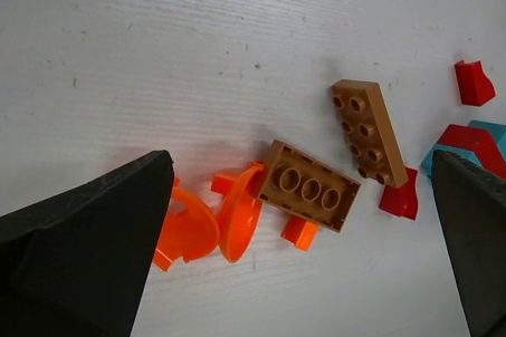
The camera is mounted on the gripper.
<question>Quick one: tapping the red block at column 475, row 84 to move it farther from the brown lego at column 359, row 100. left or right side, as seen in the image?</question>
<answer>left</answer>
<question>If the photo were cut along a vertical line running between the red block at column 475, row 84 and the brown lego at column 359, row 100, which piece would hold the brown lego at column 359, row 100, the left or right one?</question>
<answer>left</answer>
